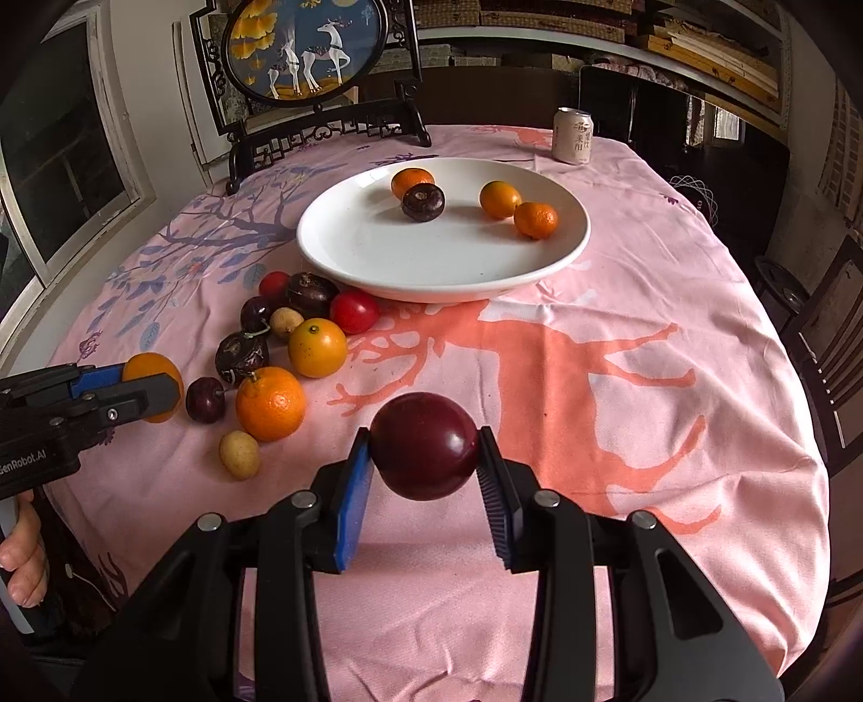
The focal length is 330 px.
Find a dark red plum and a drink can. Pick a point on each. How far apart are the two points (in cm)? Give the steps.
Dark red plum: pixel (425, 452), depth ≈ 10.2 cm
Drink can: pixel (573, 135), depth ≈ 39.2 cm
Offset in the image plane ≈ 42.7 cm
Depth offset = 39.2 - 10.2 = 29.0 cm
Total distance = sqrt(offset in the image plane^2 + depth offset^2) = sqrt(42.7^2 + 29.0^2) = 51.6 cm
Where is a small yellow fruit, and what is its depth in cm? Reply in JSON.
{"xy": [239, 455], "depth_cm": 14.8}
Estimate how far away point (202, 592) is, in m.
0.040
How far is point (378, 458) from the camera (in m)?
0.109
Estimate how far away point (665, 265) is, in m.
0.240
